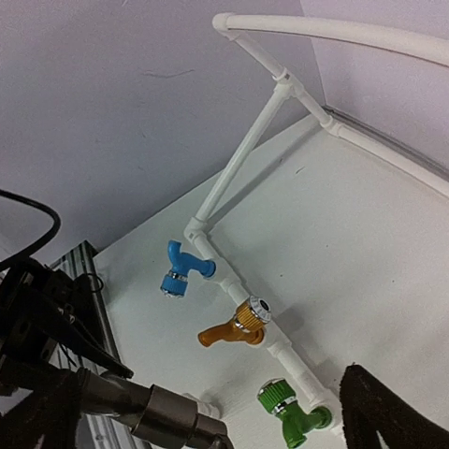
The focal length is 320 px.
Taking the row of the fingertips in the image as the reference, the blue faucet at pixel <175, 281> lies above it.
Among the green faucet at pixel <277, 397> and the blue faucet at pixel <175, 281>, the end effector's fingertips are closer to the green faucet.
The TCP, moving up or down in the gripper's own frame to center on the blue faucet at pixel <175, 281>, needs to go 20 cm down.
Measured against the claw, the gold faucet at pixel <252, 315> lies right.
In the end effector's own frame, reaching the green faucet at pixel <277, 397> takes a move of 7 cm right, 21 cm down and 13 cm forward.
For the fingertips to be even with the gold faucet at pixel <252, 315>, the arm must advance 21 cm.
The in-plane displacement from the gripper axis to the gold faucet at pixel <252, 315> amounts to 5 cm right and 16 cm down.
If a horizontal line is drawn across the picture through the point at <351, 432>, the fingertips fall above it.
